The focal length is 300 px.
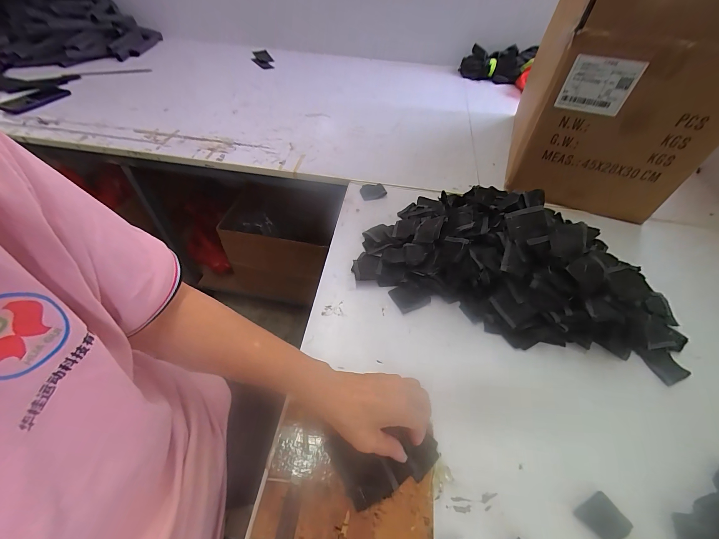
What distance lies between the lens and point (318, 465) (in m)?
0.34

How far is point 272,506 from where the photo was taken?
0.31m

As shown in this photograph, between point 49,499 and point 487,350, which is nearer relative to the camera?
point 49,499

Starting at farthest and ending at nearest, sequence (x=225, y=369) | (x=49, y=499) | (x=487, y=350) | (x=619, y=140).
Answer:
(x=619, y=140), (x=487, y=350), (x=225, y=369), (x=49, y=499)

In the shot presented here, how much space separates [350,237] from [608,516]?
498mm

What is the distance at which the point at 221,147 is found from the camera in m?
0.78

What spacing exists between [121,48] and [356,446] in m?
1.66

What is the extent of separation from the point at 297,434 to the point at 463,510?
19.6 centimetres

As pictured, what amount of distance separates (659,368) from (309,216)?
89.4 centimetres

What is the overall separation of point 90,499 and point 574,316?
523 mm

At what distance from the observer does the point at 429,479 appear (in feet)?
1.08

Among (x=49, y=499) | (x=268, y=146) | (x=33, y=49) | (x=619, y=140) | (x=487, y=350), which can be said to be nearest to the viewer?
(x=49, y=499)

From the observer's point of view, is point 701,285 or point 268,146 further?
point 268,146

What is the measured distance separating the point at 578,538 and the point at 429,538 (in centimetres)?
15.7

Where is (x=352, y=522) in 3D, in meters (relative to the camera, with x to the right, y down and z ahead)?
(-0.007, 0.254, 0.305)

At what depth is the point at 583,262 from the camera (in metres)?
0.40

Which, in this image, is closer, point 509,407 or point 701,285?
point 509,407

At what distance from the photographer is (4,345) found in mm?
161

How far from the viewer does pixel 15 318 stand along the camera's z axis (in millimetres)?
165

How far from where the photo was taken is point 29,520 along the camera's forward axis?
16.4 cm

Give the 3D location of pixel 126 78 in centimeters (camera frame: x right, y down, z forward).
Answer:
(-83.5, -68.5, 108.8)

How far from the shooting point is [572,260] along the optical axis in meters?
0.40

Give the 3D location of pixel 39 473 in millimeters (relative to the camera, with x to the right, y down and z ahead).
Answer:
(-180, 115, 171)
